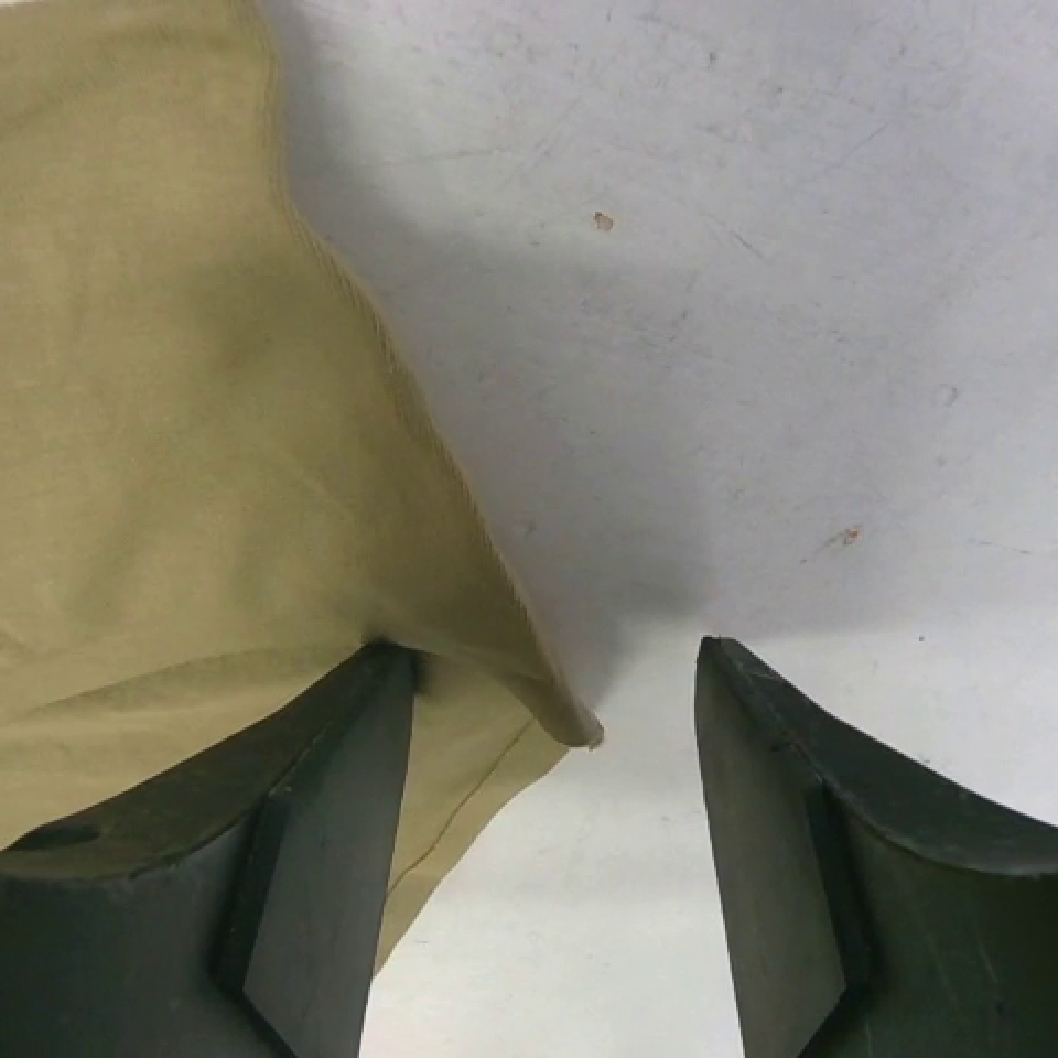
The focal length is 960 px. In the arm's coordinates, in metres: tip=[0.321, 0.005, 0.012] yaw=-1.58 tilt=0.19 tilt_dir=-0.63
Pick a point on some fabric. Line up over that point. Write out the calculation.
Fabric: at (54, 494)
Where the gripper would land: (550, 644)
Gap right in the image: about -0.064 m
Gap up in the image: about 0.033 m
Image right, in the arm's axes = (cos(yaw), sin(yaw)) = (cos(-1.58), sin(-1.58)) = (-0.009, -1.000)
Image up, in the arm's axes = (-sin(yaw), cos(yaw)) = (1.000, -0.009)
Move = gap right * image right + gap up * image up = -0.064 * (-0.009, -1.000) + 0.033 * (1.000, -0.009) = (0.034, 0.064) m
Target = tip + move = (0.321, 0.005) + (0.034, 0.064) = (0.355, 0.069) m
Length of the move = sqrt(0.034^2 + 0.064^2) = 0.072 m
Lined up before moving (within 0.02 m)? 0.072 >= 0.02, so no
